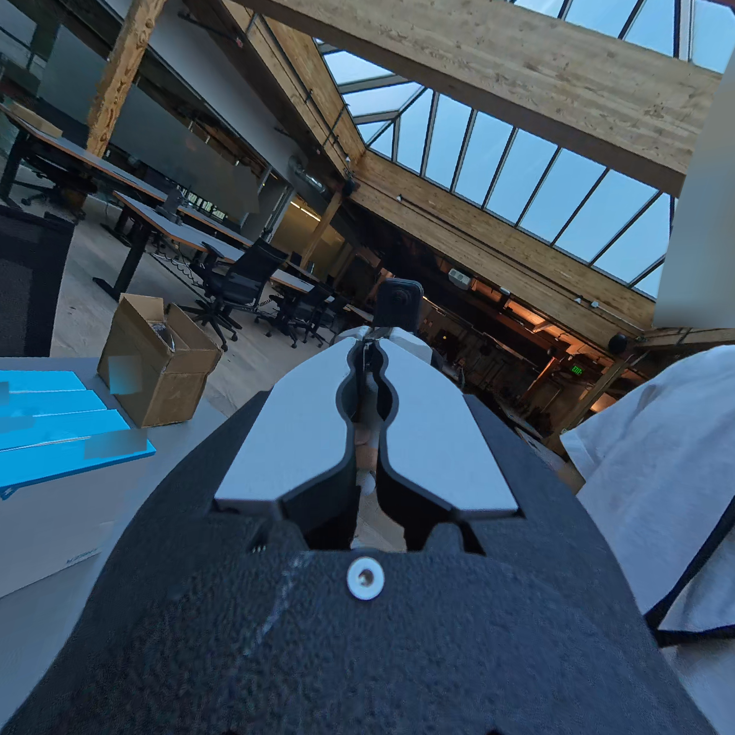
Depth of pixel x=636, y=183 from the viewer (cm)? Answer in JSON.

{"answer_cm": 472.5}

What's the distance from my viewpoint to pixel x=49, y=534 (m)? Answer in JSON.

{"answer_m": 0.312}

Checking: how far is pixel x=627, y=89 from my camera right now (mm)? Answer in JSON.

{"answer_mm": 2006}

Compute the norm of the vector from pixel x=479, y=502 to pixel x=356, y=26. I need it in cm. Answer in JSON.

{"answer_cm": 380.5}

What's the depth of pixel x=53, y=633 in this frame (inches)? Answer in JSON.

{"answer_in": 12.3}

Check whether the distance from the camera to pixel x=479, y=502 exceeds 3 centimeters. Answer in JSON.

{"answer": true}

